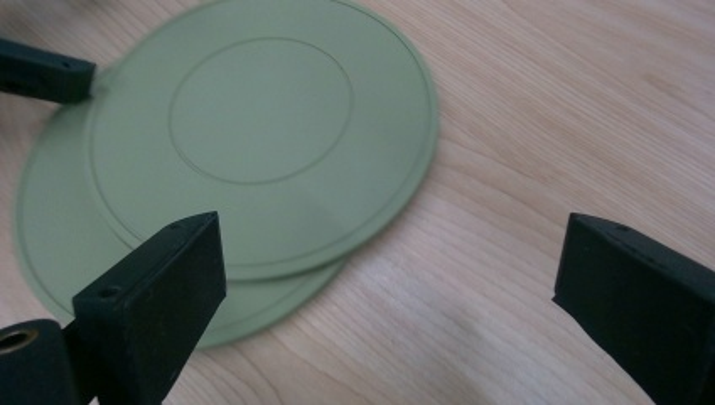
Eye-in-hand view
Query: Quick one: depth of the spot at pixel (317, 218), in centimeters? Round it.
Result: 15
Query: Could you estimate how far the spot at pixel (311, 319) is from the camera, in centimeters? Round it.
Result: 14
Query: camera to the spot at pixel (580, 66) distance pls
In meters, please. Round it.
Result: 0.19
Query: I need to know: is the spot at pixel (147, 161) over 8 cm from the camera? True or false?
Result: true
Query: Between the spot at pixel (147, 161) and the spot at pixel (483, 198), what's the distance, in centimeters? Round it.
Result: 15
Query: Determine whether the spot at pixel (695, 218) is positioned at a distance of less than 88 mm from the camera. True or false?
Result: false
